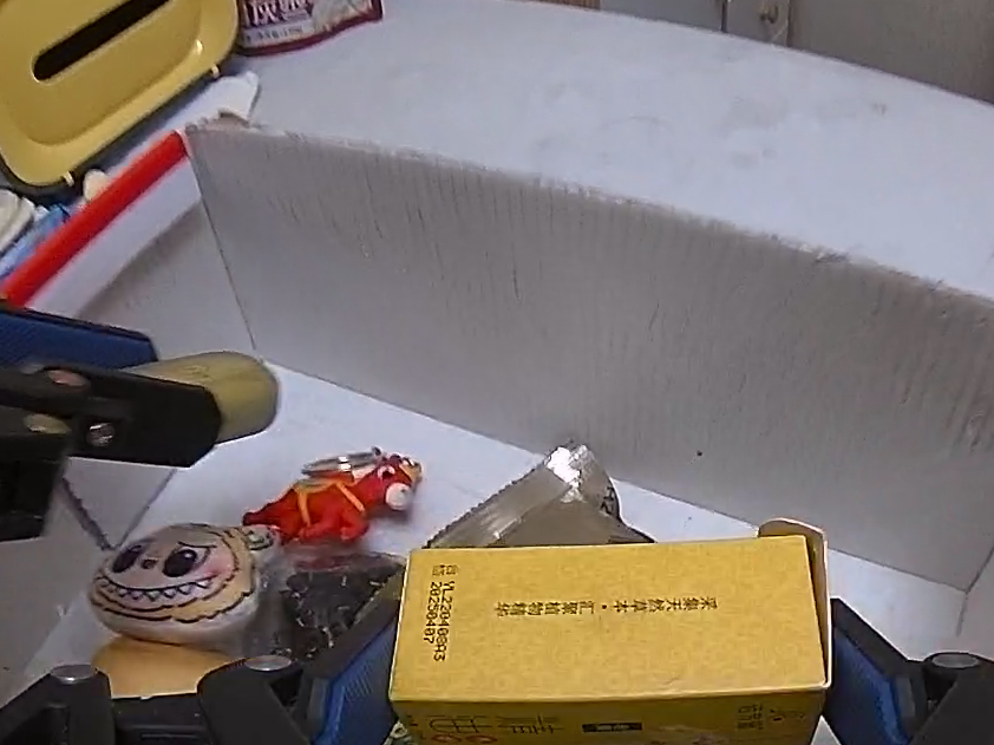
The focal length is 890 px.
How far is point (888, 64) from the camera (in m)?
1.07
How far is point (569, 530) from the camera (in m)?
0.24
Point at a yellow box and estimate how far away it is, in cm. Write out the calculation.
Location: (681, 649)
Opposite edges: (392, 667), (827, 632)
Size in pixels = √((827 - 392)² + (667 - 632)²) = 436 px
Actual size ≈ 6.3 cm
Distance from the camera = focal length · actual size / size in pixels = 890 · 6.3 / 436 = 12.9 cm
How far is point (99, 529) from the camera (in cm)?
26.0
